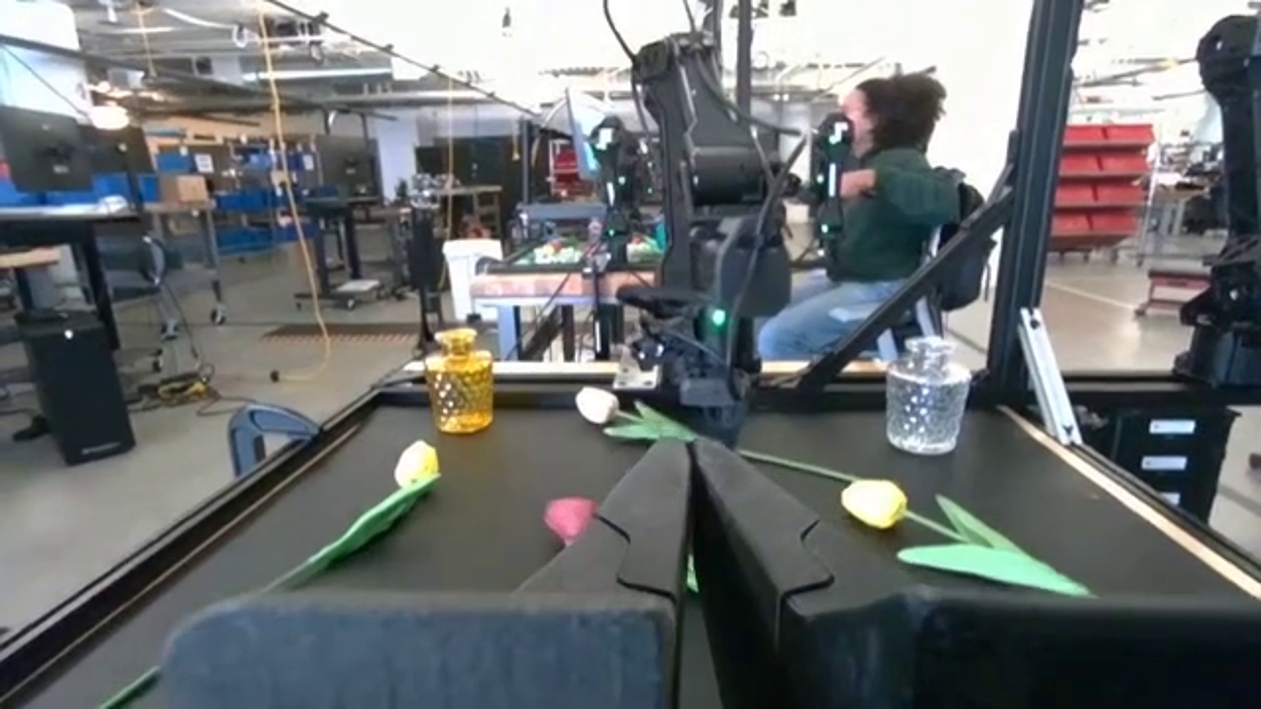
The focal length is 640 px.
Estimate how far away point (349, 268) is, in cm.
563.0
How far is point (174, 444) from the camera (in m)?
2.877
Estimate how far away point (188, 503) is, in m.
2.346
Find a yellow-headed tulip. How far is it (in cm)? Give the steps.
Pixel: (873, 499)
Opposite edges: (842, 505), (905, 505)
Size in pixels = 905 - 842 = 63 px
True size ≈ 4.5 cm
Depth = focal length * true size / size in pixels = 640 * 4.5 / 63 = 45.7 cm
